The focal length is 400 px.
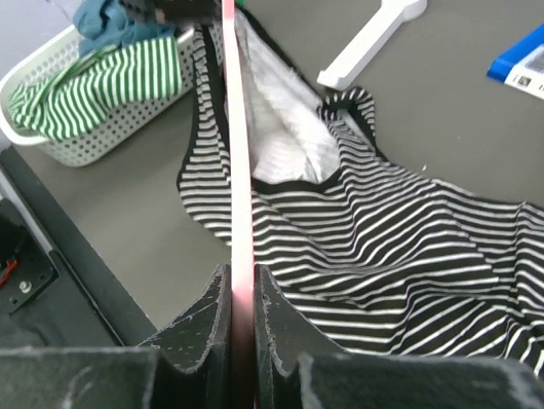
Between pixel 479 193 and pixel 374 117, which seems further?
pixel 374 117

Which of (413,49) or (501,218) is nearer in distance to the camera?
(501,218)

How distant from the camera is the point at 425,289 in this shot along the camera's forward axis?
0.321m

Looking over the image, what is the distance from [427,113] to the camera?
45.5cm

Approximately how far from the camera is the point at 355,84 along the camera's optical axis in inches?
20.12

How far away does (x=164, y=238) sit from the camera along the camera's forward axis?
45.7cm

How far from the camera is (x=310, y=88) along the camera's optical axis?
0.507 meters

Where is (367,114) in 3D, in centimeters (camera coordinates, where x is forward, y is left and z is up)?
(46.6, -10.9, 10.2)

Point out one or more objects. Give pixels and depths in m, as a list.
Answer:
- green-striped garment (91, 81): 0.464 m

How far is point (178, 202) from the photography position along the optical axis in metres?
0.482

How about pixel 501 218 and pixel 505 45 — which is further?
pixel 505 45

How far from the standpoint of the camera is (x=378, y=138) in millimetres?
454

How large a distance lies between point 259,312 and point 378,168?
0.339m

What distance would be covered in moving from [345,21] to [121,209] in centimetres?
41.1

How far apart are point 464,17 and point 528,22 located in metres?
0.071

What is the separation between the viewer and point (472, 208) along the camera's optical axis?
1.206 feet

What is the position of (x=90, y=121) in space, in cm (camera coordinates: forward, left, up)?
(47.0, 21.5, 9.8)

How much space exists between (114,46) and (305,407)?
57.1cm
